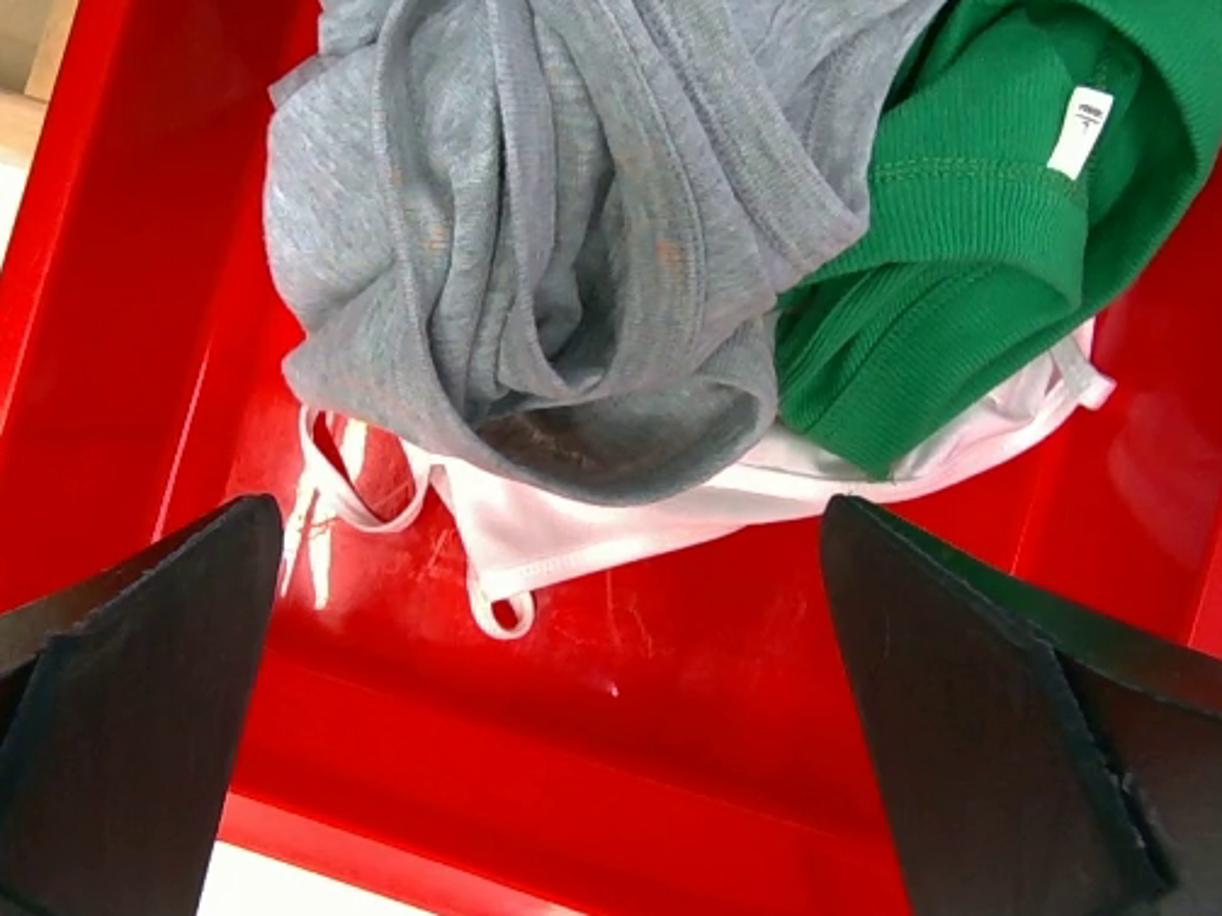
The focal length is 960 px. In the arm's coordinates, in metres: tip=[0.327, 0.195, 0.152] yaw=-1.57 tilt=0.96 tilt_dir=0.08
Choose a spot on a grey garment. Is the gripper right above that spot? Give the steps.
Grey garment: pixel (574, 132)
Spot straight below the gripper: (579, 508)
Gap right in the image ≈ 0.003 m
Gap up in the image ≈ 0.066 m
Image right, in the arm's axes = (cos(yaw), sin(yaw)) = (cos(-1.57), sin(-1.57)) = (0.001, -1.000)
Image up, in the arm's axes = (-sin(yaw), cos(yaw)) = (1.000, 0.001)
Move = gap right × image right + gap up × image up = 0.003 × (0.001, -1.000) + 0.066 × (1.000, 0.001) = (0.066, -0.003) m
New position = tip + move = (0.327, 0.195) + (0.066, -0.003) = (0.393, 0.192) m
Length of the move = √(0.066² + (-0.003)²) = 0.066 m
Lined up (within 0.02 m)? 0.066 ≥ 0.02, so no
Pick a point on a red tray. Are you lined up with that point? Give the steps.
Red tray: pixel (632, 786)
Spot straight below the gripper: (579, 508)
Gap right in the image ≈ 0.007 m
Gap up in the image ≈ -0.080 m
Image right, in the arm's axes = (cos(yaw), sin(yaw)) = (cos(-1.57), sin(-1.57)) = (0.001, -1.000)
Image up, in the arm's axes = (-sin(yaw), cos(yaw)) = (1.000, 0.001)
Move = gap right × image right + gap up × image up = 0.007 × (0.001, -1.000) + (-0.080) × (1.000, 0.001) = (-0.080, -0.007) m
New position = tip + move = (0.327, 0.195) + (-0.080, -0.007) = (0.247, 0.188) m
Length of the move = √((-0.080)² + (-0.007)²) = 0.080 m
Lined up (within 0.02 m)? 0.080 ≥ 0.02, so no
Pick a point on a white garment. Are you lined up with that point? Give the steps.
White garment: pixel (530, 538)
Spot straight below the gripper: (579, 508)
Gap right in the image ≈ -0.021 m
Gap up in the image ≈ -0.011 m
Image right, in the arm's axes = (cos(yaw), sin(yaw)) = (cos(-1.57), sin(-1.57)) = (0.001, -1.000)
Image up, in the arm's axes = (-sin(yaw), cos(yaw)) = (1.000, 0.001)
Move = gap right × image right + gap up × image up = -0.021 × (0.001, -1.000) + (-0.011) × (1.000, 0.001) = (-0.011, 0.021) m
New position = tip + move = (0.327, 0.195) + (-0.011, 0.021) = (0.316, 0.216) m
Length of the move = √((-0.011)² + 0.021²) = 0.024 m
Lined up (within 0.02 m)? 0.024 ≥ 0.02, so no
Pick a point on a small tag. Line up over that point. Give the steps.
Small tag: pixel (1092, 105)
Spot straight below the gripper: (579, 508)
Gap right in the image ≈ 0.110 m
Gap up in the image ≈ 0.084 m
Image right, in the arm's axes = (cos(yaw), sin(yaw)) = (cos(-1.57), sin(-1.57)) = (0.001, -1.000)
Image up, in the arm's axes = (-sin(yaw), cos(yaw)) = (1.000, 0.001)
Move = gap right × image right + gap up × image up = 0.110 × (0.001, -1.000) + 0.084 × (1.000, 0.001) = (0.084, -0.110) m
New position = tip + move = (0.327, 0.195) + (0.084, -0.110) = (0.411, 0.085) m
Length of the move = √(0.084² + (-0.110)²) = 0.138 m
Lined up to begin with (within 0.02 m)? 0.138 ≥ 0.02, so no
